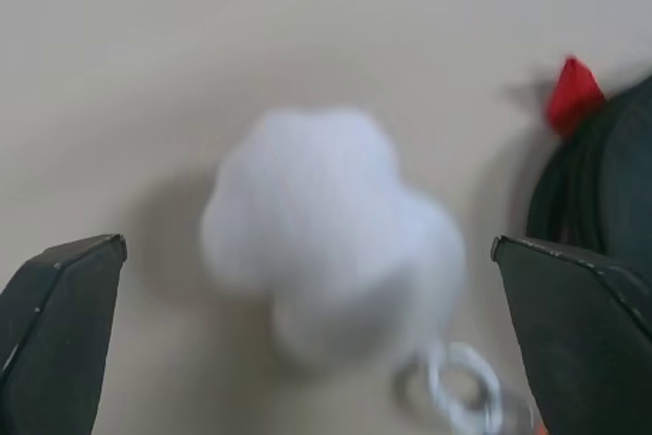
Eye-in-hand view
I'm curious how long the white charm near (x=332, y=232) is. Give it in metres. 0.07 m.
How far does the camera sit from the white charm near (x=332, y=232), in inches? 5 in.
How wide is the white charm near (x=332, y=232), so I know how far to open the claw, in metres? 0.04 m.
